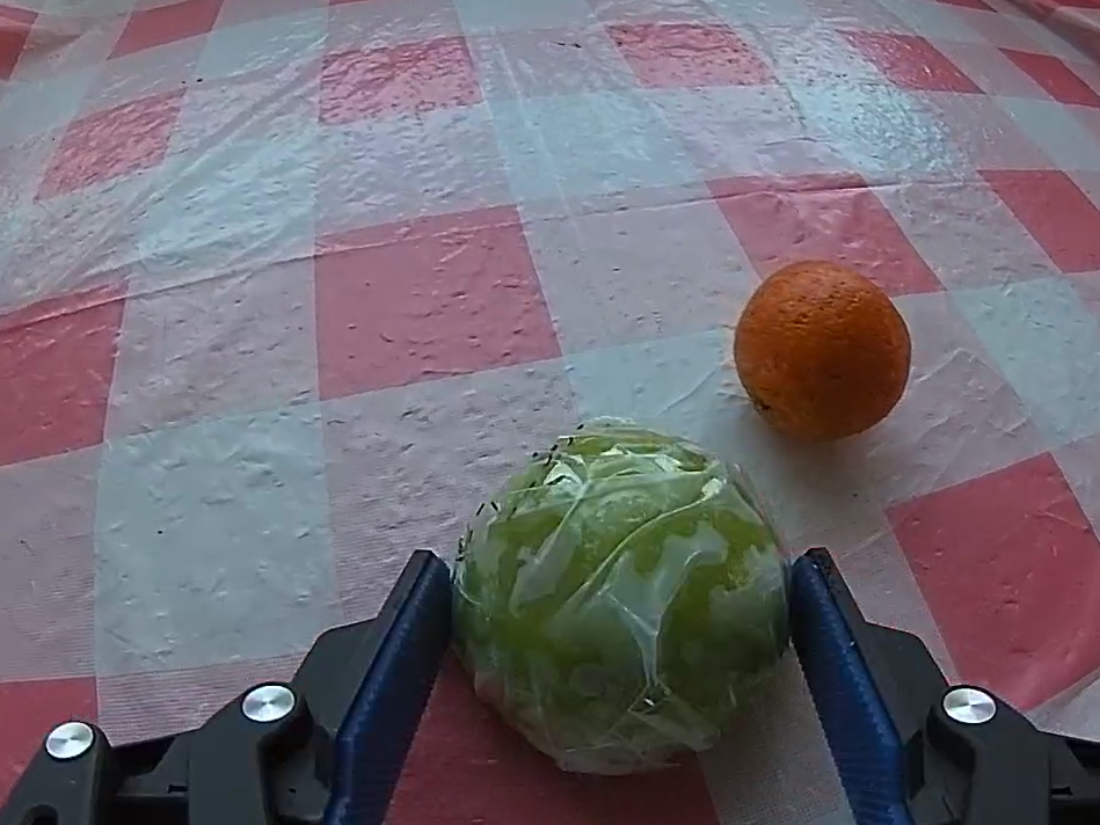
the orange fruit how wide
(Unit: mm) Return JSON.
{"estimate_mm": 34}
Distance of the orange fruit at <821, 344> relative to the red-and-white checked cloth at <299, 109> (mm)? Return JSON.
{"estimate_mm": 193}
